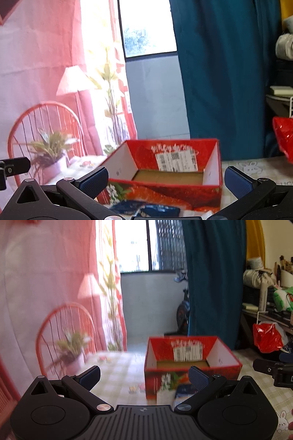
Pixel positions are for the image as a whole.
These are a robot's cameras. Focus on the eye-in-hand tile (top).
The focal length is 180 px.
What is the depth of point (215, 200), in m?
0.33
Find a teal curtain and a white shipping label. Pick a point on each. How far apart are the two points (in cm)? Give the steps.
Teal curtain: pixel (218, 54), depth ≈ 51.4 cm
White shipping label: pixel (177, 161), depth ≈ 56.1 cm
Gap in the image plane ≈ 35.8 cm
Depth gap = 56.1 - 51.4 = 4.7 cm
Distance = √(gap in the image plane² + depth gap²) = √(35.8² + 4.7²) = 36.1 cm
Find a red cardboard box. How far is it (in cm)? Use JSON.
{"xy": [165, 169], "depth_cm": 58.2}
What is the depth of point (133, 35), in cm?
203.8
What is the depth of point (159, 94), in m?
2.15
